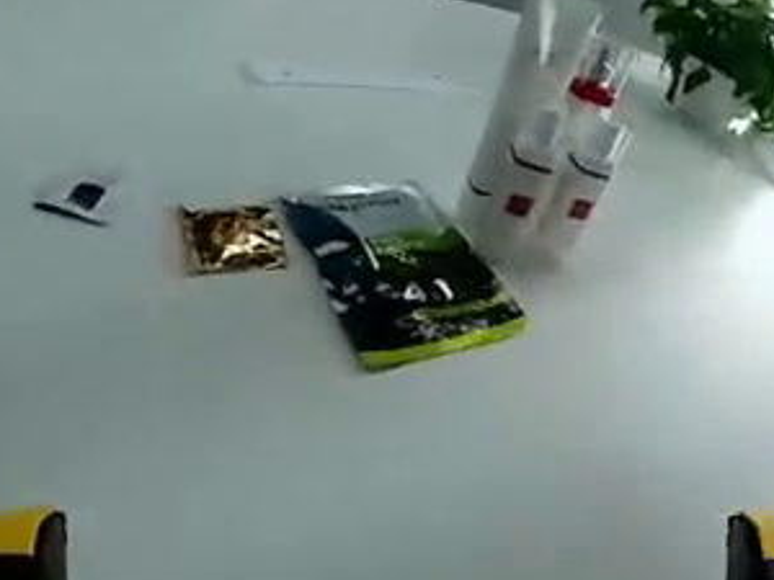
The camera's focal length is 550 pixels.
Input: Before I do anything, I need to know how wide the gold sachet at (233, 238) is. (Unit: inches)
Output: 2.4in
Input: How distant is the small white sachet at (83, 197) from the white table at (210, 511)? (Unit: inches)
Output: 9.1in
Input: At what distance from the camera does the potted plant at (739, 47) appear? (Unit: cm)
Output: 80.5cm
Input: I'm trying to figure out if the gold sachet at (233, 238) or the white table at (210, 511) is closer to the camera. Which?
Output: The white table
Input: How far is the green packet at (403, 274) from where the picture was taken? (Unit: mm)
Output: 339mm
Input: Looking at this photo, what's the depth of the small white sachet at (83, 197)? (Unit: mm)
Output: 314mm
